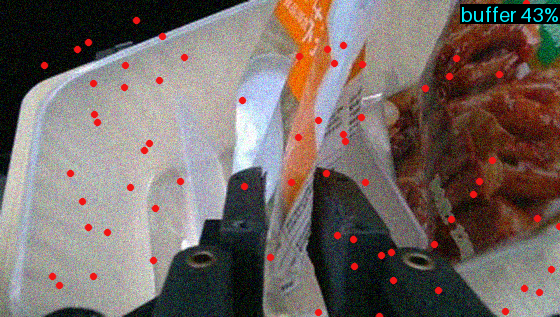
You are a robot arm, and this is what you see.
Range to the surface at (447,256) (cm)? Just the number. 15.3
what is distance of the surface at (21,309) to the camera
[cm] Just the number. 12.5
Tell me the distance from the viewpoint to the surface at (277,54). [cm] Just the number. 17.7
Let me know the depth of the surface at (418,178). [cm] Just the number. 19.7
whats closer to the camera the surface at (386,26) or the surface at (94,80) surface at (94,80)
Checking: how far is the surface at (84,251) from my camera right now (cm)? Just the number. 17.2
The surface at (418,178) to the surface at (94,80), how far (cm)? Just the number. 17.6
